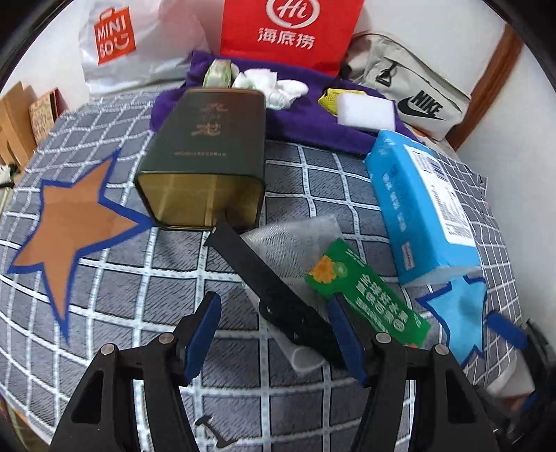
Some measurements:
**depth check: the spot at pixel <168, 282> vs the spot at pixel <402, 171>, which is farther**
The spot at pixel <402, 171>

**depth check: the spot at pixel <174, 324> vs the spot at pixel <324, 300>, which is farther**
The spot at pixel <324, 300>

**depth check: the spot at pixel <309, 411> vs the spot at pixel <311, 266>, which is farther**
The spot at pixel <311, 266>

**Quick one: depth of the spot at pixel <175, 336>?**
7.5 centimeters

